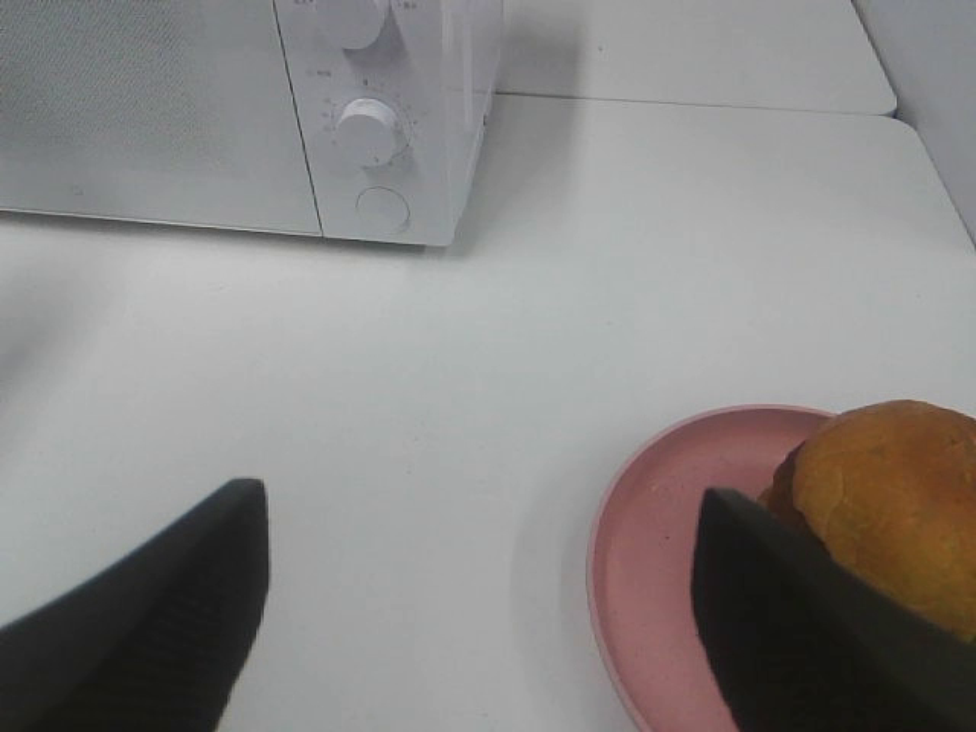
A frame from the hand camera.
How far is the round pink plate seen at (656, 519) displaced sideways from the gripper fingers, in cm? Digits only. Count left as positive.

-8.2

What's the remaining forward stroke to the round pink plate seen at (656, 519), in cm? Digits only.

22.3

